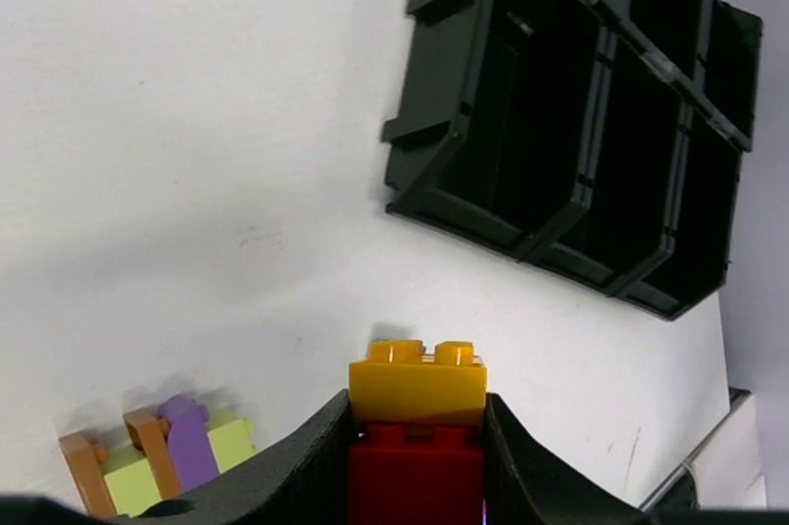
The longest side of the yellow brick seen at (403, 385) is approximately 31 mm.
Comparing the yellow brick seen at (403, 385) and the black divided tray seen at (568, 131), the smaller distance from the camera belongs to the yellow brick.
